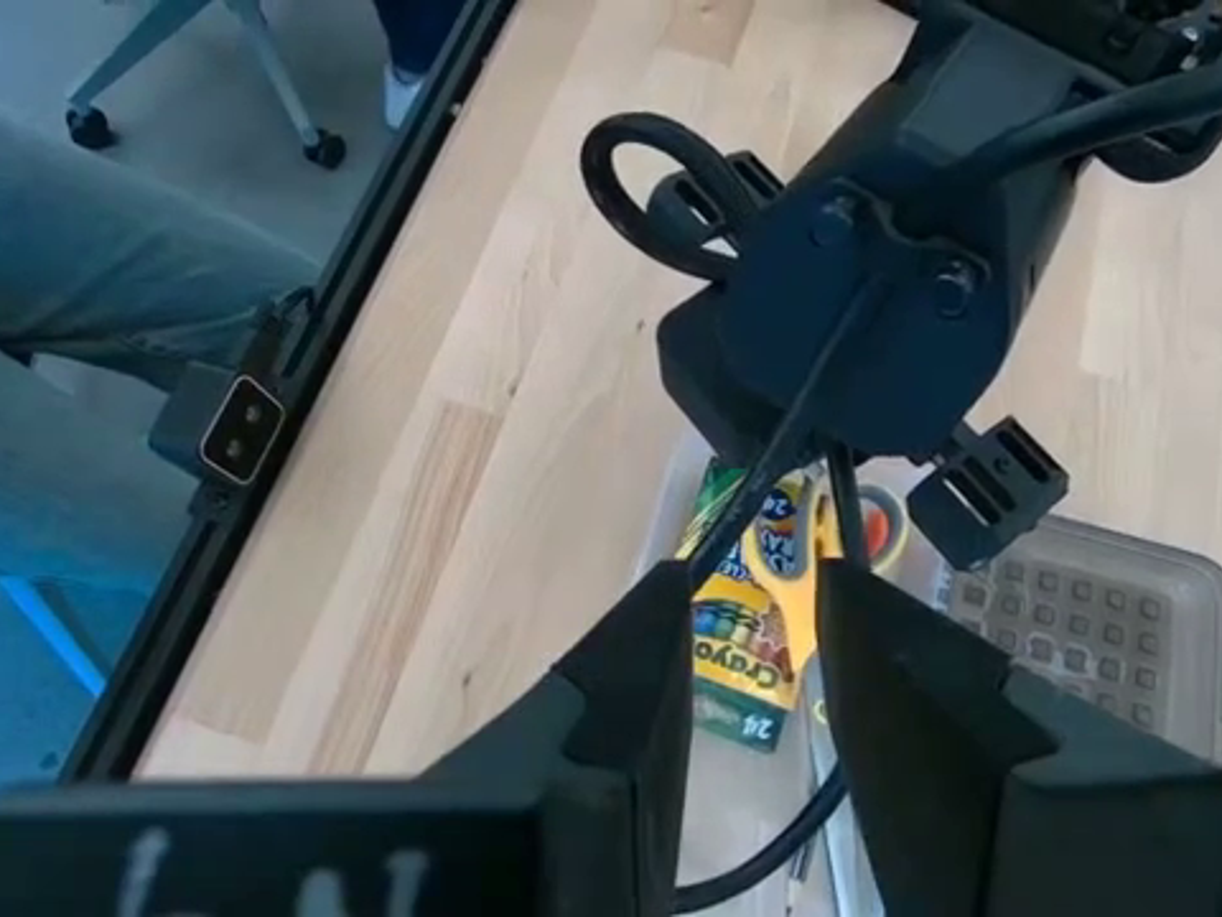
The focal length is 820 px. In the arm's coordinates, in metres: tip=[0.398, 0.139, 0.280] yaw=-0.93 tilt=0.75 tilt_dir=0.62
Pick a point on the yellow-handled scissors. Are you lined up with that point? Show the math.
Yellow-handled scissors: at (782, 571)
Where the gripper would land, going straight down: (692, 732)
Error right in the image ≈ 0.037 m
Error up in the image ≈ 0.063 m
Image right, in the arm's axes = (cos(yaw), sin(yaw)) = (cos(-0.93), sin(-0.93)) = (0.598, -0.802)
Image up, in the arm's axes = (-sin(yaw), cos(yaw)) = (0.802, 0.598)
Move = error right * image right + error up * image up = 0.037 * (0.598, -0.802) + 0.063 * (0.802, 0.598) = (0.073, 0.008) m
New position = tip + move = (0.398, 0.139) + (0.073, 0.008) = (0.471, 0.147) m
Distance to move = sqrt(0.073^2 + 0.008^2) = 0.073 m
Lined up (within 0.02 m)? 0.073 >= 0.02, so no
